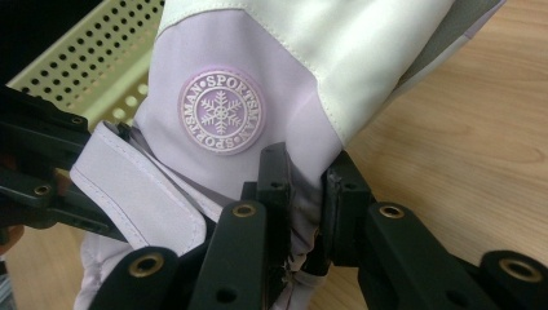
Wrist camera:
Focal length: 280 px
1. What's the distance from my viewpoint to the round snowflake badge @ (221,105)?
around 0.090 meters
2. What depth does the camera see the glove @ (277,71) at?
around 0.089 meters
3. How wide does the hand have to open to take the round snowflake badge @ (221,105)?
around 0.027 meters
